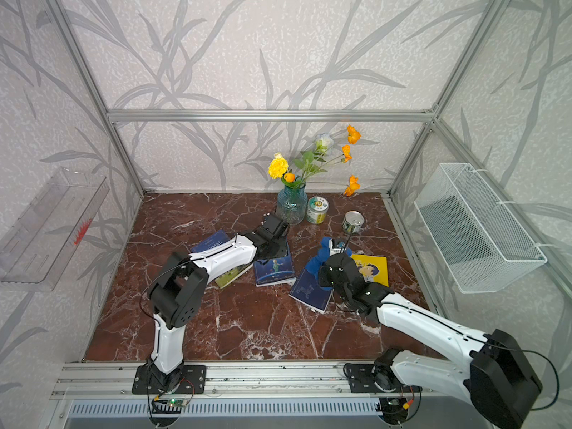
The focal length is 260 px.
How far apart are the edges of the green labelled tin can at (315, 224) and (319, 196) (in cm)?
11.9
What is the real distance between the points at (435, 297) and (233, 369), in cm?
75.7
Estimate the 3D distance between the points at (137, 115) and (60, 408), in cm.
92.3
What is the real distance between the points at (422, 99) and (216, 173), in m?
0.84
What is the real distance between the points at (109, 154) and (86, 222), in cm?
41.4
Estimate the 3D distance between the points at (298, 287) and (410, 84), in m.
0.80
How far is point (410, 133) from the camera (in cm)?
104.3
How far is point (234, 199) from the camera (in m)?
1.21
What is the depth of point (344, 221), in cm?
107.6
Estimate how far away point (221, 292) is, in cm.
92.4
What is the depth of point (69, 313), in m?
0.81
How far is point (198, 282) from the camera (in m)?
0.49
